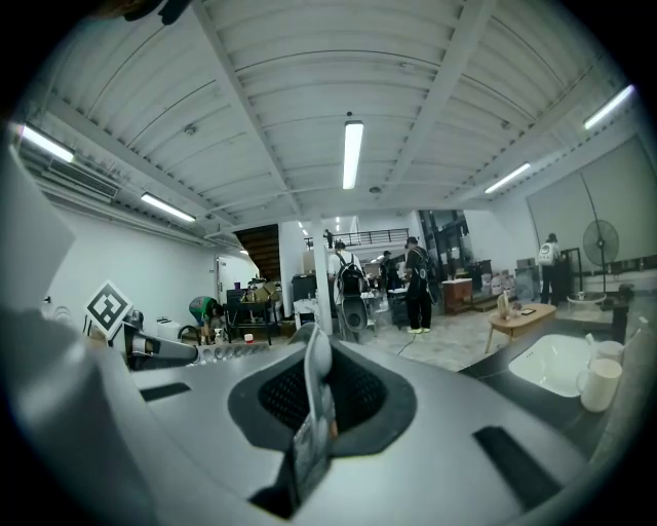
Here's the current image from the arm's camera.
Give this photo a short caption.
People at work in a bright workshop

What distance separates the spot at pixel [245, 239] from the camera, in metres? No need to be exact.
approx. 4.1m

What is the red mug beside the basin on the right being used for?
The mug beside the basin is white, not red, and nobody is using it.

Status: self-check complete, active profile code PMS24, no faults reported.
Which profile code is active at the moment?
The active profile code is PMS24.

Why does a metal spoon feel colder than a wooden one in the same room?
Metal conducts heat away from your hand faster than wood does, so it feels colder even at the same temperature.

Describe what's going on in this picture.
A fisheye view shows several people standing and working in a large white-walled workshop, with equipment and tables around them and part of a grey device filling the foreground.

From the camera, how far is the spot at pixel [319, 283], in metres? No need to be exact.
approx. 3.2m

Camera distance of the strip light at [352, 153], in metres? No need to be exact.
approx. 1.6m

